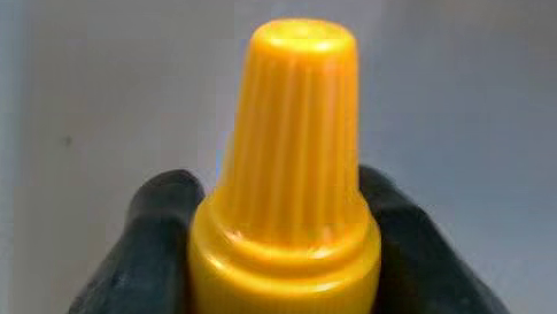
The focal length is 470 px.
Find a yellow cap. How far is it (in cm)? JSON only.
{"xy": [287, 226], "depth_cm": 5.9}
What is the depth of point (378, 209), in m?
0.072
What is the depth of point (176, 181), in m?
0.085
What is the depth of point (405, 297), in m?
0.060
